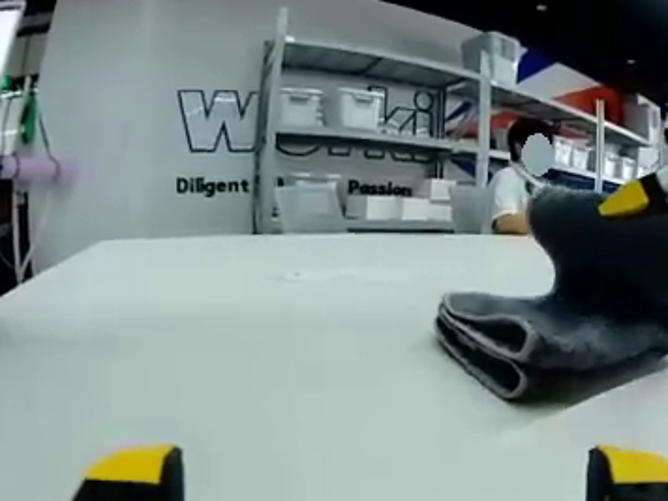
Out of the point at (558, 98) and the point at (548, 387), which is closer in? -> The point at (548, 387).
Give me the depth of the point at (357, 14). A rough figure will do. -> 2.8 m.
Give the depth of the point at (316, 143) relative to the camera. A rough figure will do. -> 2.7 m.
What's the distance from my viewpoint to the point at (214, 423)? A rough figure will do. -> 0.2 m.
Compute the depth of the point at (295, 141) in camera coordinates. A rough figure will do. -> 2.7 m.
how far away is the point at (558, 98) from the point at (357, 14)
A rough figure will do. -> 2.4 m.
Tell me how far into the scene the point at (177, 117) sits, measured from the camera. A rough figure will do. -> 2.4 m.
